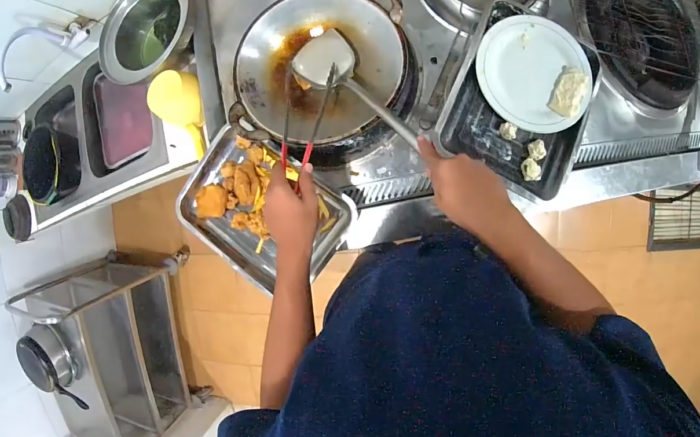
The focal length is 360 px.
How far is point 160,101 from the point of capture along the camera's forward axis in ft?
2.305

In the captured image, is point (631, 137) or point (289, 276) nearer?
point (289, 276)

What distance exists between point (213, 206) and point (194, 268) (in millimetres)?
1011

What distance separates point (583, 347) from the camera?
0.960 feet

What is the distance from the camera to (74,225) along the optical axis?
1.403 meters

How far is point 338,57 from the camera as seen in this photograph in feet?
2.110

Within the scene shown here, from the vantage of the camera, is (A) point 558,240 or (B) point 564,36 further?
(A) point 558,240

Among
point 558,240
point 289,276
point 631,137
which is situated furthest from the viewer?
point 558,240

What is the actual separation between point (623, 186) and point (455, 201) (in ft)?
1.697

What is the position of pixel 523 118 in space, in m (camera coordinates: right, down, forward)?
(0.310, -0.184, 0.566)

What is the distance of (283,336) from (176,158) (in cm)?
61.8

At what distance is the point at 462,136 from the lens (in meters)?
0.610

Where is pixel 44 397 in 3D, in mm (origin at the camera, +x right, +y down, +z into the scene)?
(-1400, 788, 1010)

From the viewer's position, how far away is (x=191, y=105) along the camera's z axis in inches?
28.74

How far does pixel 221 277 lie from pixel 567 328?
1578mm

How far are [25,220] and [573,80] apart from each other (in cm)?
172.2

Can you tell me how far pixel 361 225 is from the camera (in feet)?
5.199

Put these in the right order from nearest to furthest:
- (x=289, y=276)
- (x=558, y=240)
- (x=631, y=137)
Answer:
(x=289, y=276) → (x=631, y=137) → (x=558, y=240)

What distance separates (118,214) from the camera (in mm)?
1576

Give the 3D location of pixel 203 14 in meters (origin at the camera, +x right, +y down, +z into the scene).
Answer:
(-0.348, -0.501, 0.708)

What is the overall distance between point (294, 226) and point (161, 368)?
1.486 meters

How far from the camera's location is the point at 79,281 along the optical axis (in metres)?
1.316
